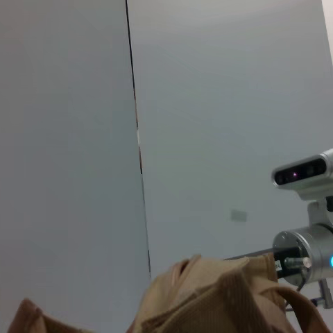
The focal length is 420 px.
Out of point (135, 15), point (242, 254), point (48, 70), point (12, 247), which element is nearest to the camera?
point (12, 247)

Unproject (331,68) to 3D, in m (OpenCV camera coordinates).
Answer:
(0.305, -0.183, 0.805)

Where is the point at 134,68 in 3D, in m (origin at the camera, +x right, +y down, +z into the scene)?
(-0.073, -0.222, 0.956)

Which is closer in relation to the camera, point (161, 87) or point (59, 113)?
point (59, 113)

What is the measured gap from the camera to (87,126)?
78.0 cm

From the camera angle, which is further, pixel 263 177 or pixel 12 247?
pixel 263 177

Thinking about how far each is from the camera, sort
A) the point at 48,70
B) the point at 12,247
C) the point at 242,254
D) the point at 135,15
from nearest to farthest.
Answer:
the point at 12,247
the point at 48,70
the point at 242,254
the point at 135,15

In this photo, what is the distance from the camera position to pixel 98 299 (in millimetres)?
731

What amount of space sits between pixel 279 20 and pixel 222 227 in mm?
422

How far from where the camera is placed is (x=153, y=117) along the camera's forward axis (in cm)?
92.1

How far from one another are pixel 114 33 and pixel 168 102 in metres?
0.191

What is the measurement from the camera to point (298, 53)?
2.702 ft

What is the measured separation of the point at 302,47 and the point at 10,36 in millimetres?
528

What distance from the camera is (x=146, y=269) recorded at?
87.8cm

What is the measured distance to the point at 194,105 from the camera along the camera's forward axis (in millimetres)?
888

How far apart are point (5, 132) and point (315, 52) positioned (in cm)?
57.7

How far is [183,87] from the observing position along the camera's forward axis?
90.2cm

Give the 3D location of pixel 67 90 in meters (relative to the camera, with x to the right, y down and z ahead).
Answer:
(-0.175, -0.135, 0.747)

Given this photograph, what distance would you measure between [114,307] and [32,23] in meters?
0.513

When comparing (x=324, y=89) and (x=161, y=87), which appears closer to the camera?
(x=324, y=89)

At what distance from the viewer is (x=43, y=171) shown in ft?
2.174

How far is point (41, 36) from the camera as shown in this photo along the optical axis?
0.713 metres

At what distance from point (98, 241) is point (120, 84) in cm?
34.8
